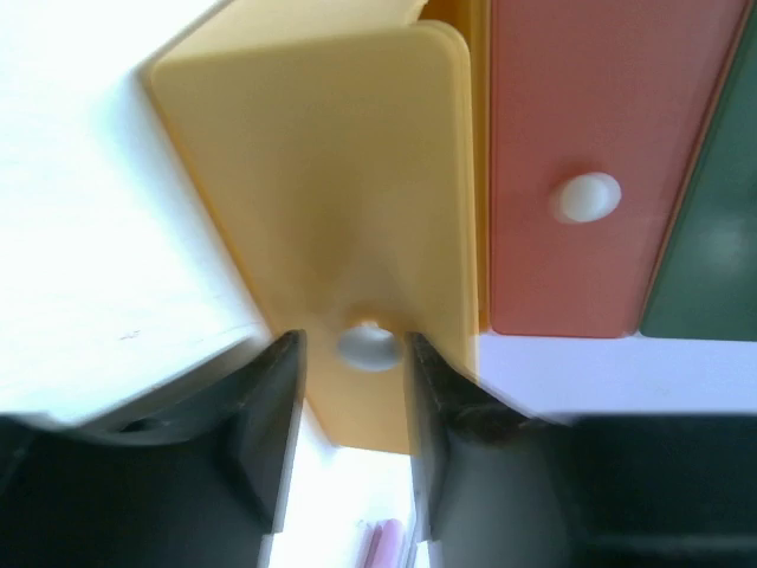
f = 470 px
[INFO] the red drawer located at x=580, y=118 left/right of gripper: Right
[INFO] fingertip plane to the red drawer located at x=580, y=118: 2.6 in
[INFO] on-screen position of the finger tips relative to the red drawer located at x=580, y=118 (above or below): Below
